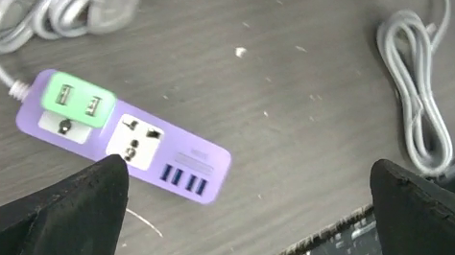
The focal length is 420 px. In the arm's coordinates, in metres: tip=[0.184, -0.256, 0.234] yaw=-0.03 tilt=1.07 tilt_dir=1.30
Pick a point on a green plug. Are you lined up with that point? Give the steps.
Green plug: pixel (80, 101)
Going straight down, the gripper lands at: (156, 176)
Gap right in the image ≈ -0.057 m
Gap up in the image ≈ 0.044 m
Image right, in the arm's axes = (cos(yaw), sin(yaw)) = (cos(-0.03), sin(-0.03)) = (1.000, -0.030)
Image up, in the arm's axes = (-sin(yaw), cos(yaw)) = (0.030, 1.000)
Move = gap right × image right + gap up × image up = -0.057 × (1.000, -0.030) + 0.044 × (0.030, 1.000) = (-0.056, 0.046) m
Target = tip + move = (0.184, -0.256) + (-0.056, 0.046) = (0.128, -0.210) m
Distance to move = √((-0.056)² + 0.046²) = 0.072 m
Lined up (within 0.02 m)? 0.072 ≥ 0.02, so no
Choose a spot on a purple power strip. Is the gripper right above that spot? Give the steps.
Purple power strip: pixel (179, 161)
Going straight down, the gripper lands at: (156, 176)
Gap right in the image ≈ 0.017 m
Gap up in the image ≈ 0.012 m
Image right, in the arm's axes = (cos(yaw), sin(yaw)) = (cos(-0.03), sin(-0.03)) = (1.000, -0.030)
Image up, in the arm's axes = (-sin(yaw), cos(yaw)) = (0.030, 1.000)
Move = gap right × image right + gap up × image up = 0.017 × (1.000, -0.030) + 0.012 × (0.030, 1.000) = (0.017, 0.011) m
Target = tip + move = (0.184, -0.256) + (0.017, 0.011) = (0.201, -0.245) m
Distance to move = √(0.017² + 0.011²) = 0.02025 m
Lined up (within 0.02 m)? 0.02025 ≥ 0.02, so no
